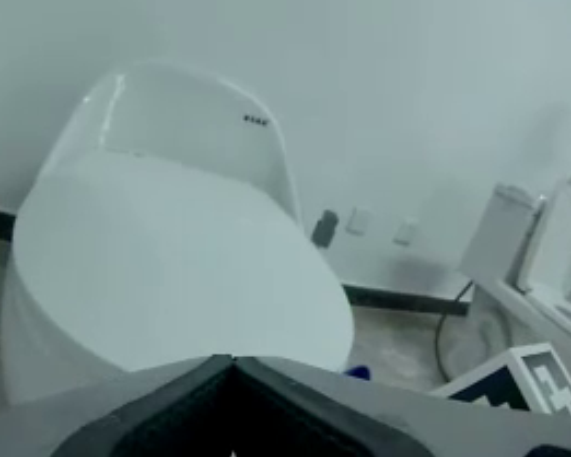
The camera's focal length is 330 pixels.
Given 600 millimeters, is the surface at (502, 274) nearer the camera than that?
No.
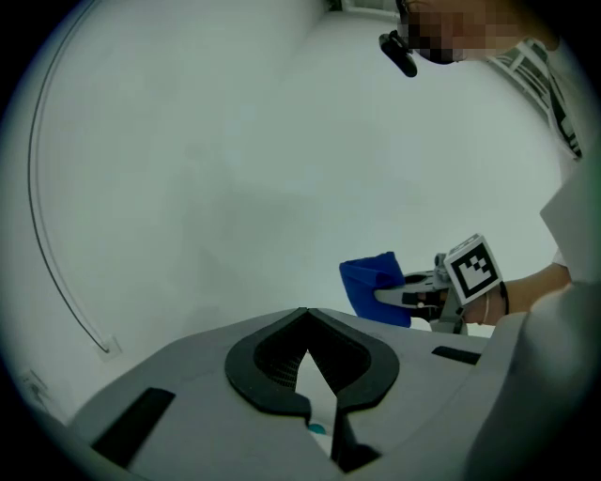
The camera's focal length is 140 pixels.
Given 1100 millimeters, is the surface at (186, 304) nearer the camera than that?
Yes.
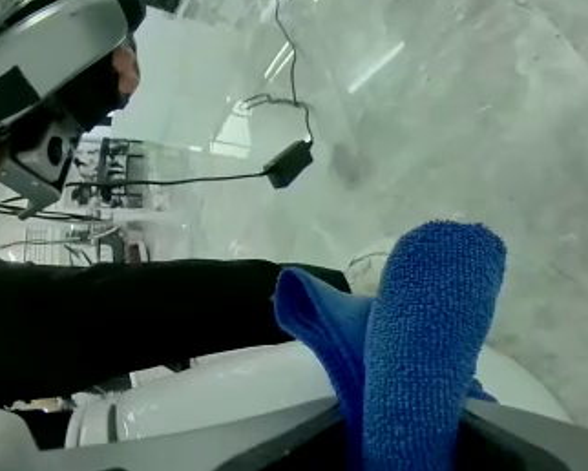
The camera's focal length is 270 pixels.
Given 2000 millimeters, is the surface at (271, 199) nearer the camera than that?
Yes.
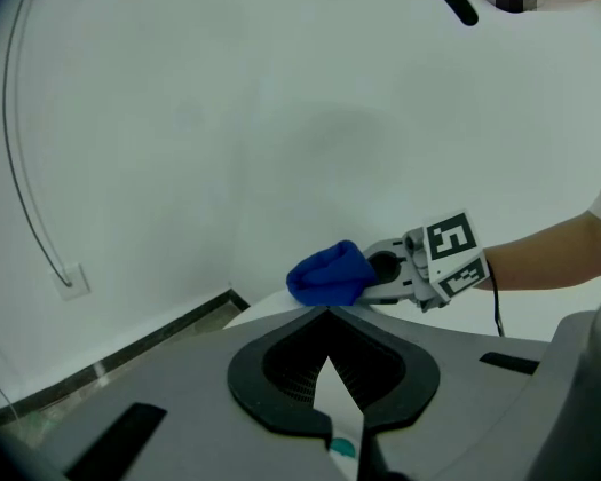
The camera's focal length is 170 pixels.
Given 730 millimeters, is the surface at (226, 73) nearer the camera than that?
Yes.
